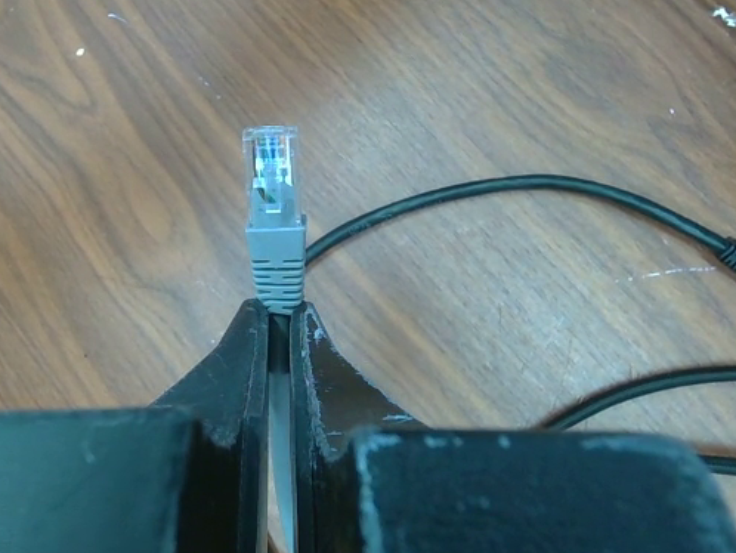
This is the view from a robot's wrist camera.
Prompt: What would you say the width of the plug at column 274, row 194 is?
Response: 0.5 in

Prompt: The plug at column 274, row 194 length?
Response: 1.6 in

Prompt: What's the range from the camera to the plug at column 274, row 194?
Response: 4.8 in

